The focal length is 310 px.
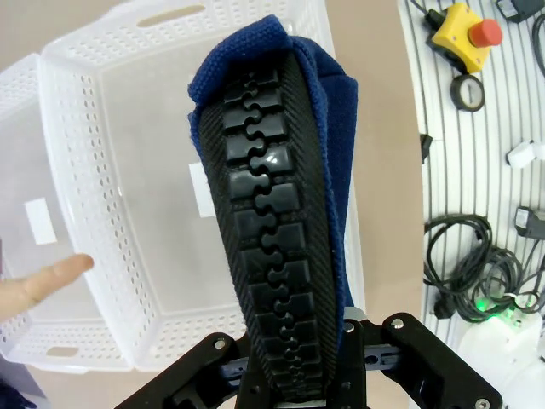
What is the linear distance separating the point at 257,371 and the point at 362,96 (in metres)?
0.248

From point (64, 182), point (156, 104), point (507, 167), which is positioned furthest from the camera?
point (507, 167)

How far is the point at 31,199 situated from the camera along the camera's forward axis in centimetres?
26.8

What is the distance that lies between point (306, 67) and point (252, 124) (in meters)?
0.019

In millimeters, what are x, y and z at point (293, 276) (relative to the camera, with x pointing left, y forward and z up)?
(-4, 66, -14)

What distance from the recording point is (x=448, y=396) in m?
0.065

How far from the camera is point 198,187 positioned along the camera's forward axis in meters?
0.274

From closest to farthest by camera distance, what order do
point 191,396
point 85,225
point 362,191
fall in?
point 191,396 < point 85,225 < point 362,191

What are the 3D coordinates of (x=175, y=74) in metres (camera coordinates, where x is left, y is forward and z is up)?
(0.086, 0.246, 0.119)

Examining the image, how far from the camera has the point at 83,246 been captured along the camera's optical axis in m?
0.214

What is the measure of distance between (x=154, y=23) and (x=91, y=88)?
0.090 meters

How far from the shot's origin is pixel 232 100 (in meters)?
0.060

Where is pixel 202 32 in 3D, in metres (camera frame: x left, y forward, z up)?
(0.061, 0.229, 0.151)

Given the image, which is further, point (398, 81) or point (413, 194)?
point (413, 194)

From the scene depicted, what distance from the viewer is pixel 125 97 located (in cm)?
24.8

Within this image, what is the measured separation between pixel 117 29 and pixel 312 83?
0.652ft

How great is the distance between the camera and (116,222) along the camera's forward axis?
26.0 cm

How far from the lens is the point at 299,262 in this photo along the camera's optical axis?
0.214 ft

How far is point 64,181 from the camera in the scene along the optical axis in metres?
0.199

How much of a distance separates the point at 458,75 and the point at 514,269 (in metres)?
0.353

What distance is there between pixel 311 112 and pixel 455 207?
469mm

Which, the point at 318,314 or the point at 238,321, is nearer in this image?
the point at 318,314

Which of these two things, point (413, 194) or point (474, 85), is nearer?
point (413, 194)
